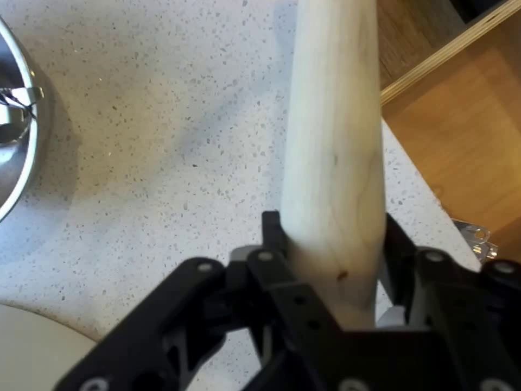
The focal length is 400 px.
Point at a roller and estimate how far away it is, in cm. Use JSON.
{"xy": [336, 108], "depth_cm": 15.8}
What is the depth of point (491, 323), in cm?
9.0
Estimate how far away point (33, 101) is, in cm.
26.0
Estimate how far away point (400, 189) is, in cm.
32.2
